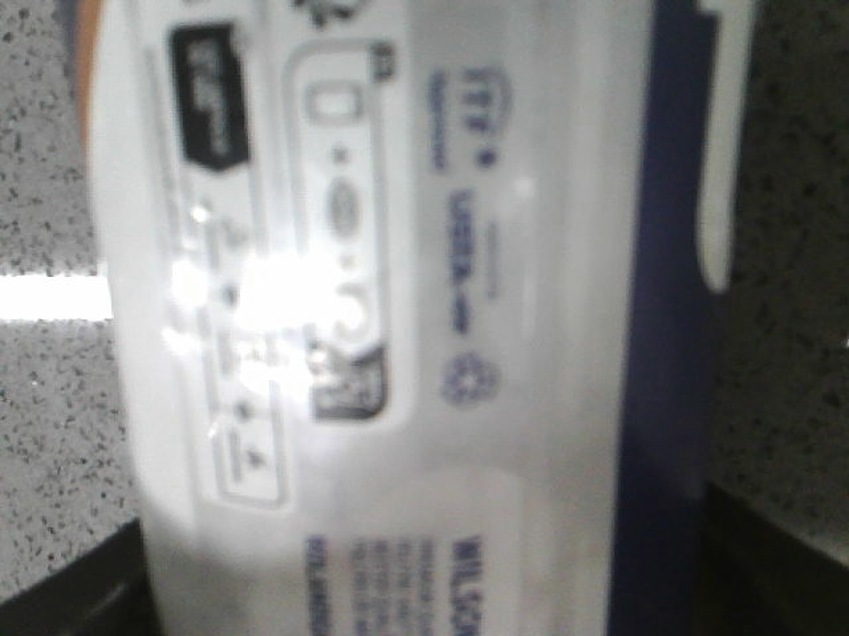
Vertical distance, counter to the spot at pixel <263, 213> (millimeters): 69
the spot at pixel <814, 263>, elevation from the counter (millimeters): 0
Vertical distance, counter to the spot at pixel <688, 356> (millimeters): 57
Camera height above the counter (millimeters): 122
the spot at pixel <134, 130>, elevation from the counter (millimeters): 69
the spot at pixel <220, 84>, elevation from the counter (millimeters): 69
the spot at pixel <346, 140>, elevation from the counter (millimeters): 68
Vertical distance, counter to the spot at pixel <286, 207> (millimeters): 69
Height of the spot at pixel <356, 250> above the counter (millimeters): 68
